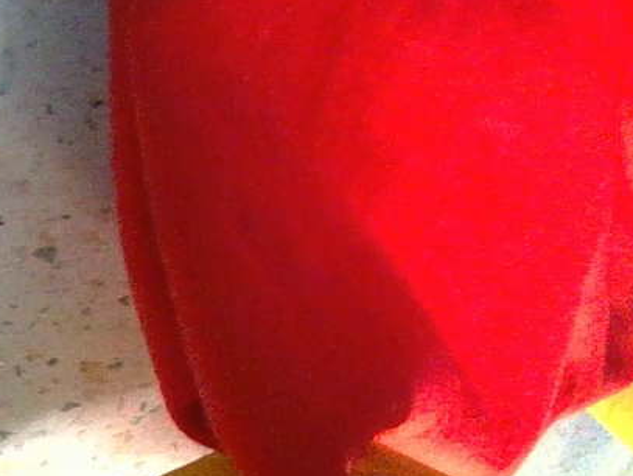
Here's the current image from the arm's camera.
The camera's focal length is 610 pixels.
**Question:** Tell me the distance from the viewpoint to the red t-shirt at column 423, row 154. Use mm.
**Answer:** 106 millimeters, roughly.

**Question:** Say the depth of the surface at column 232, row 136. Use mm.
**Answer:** 79 millimeters, roughly.

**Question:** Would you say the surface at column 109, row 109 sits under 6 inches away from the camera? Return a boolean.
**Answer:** True

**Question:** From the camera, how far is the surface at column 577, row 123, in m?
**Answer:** Close to 0.132 meters.

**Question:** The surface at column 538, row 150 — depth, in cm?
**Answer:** That's 12.7 centimeters.

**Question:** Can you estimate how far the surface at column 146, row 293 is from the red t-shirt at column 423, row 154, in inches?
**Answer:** Estimated: 2.1 inches.

